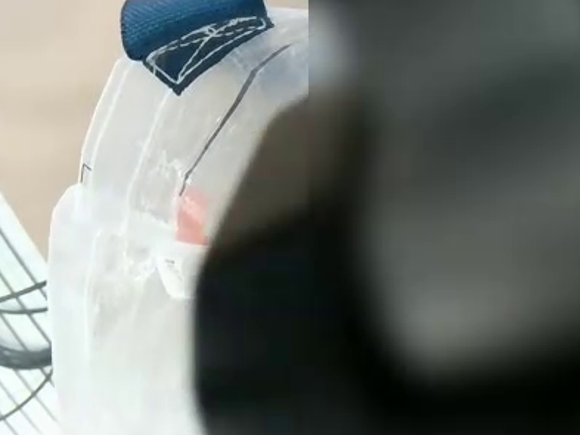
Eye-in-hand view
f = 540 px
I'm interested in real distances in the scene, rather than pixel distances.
The spot at pixel (58, 165) and the spot at pixel (0, 25) sit about 4.9 inches from each other.
From where the picture was taken, the spot at pixel (34, 182) is about 13.4 inches away.
Along the camera's viewing axis, the spot at pixel (58, 165) is 13.3 inches out.
The depth of the spot at pixel (53, 14) is 13.5 inches.
The depth gap between the spot at pixel (27, 43) and the farther spot at pixel (6, 313) is 4.6 inches.
